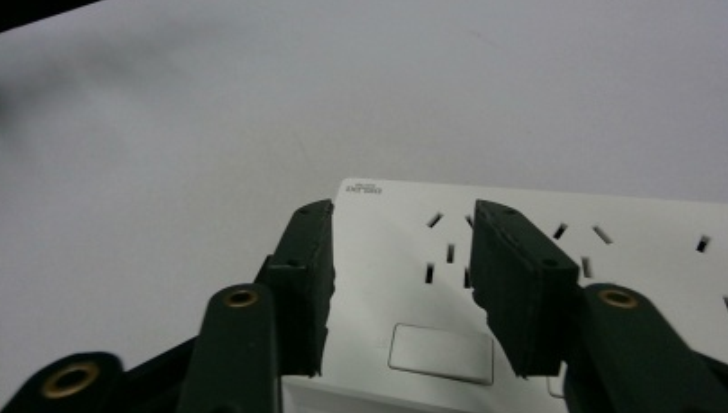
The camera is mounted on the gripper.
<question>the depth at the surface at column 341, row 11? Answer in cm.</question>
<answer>About 34.2 centimetres.</answer>
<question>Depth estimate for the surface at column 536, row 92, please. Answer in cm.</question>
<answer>It's about 23.1 centimetres away.</answer>
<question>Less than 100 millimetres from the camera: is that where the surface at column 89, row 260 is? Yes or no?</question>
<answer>No.</answer>
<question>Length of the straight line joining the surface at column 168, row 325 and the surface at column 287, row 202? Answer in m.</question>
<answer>About 0.075 metres apart.</answer>
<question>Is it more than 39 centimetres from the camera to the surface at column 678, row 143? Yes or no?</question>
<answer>No.</answer>
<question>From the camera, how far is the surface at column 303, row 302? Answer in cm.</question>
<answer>I'd say 7.2 centimetres.</answer>
